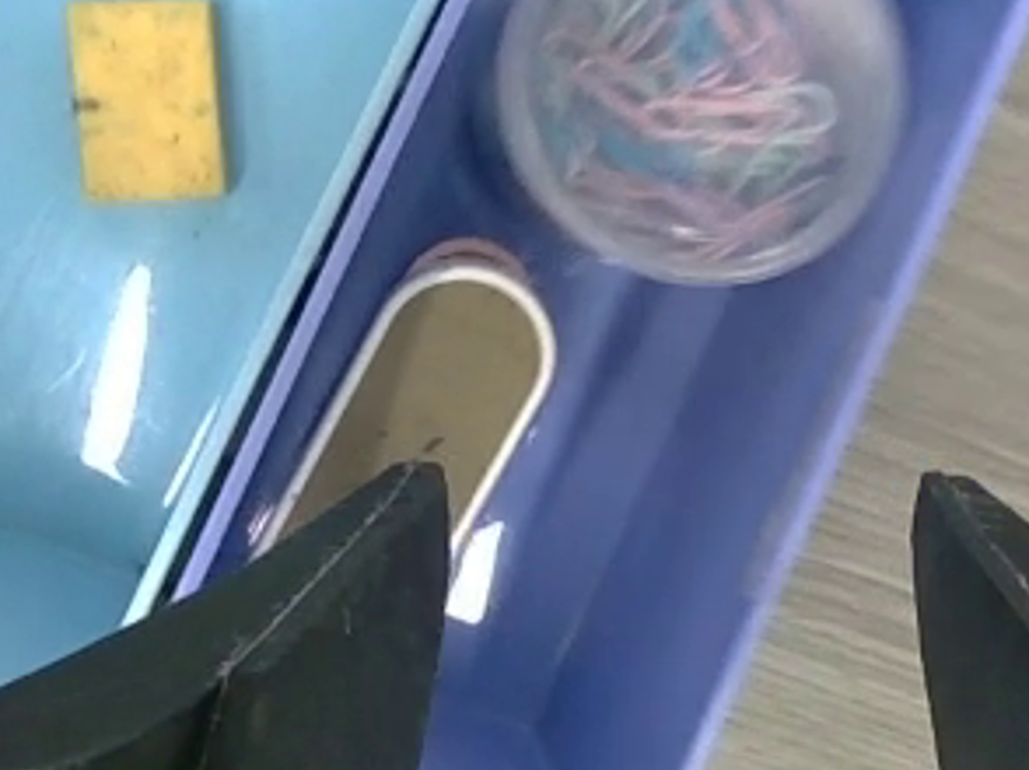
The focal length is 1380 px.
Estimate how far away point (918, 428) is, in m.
0.272
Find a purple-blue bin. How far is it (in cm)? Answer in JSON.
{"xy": [652, 505], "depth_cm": 24.6}
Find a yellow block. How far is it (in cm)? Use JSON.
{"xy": [148, 110], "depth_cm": 21.6}
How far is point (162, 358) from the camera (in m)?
0.231
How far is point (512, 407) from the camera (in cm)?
20.7
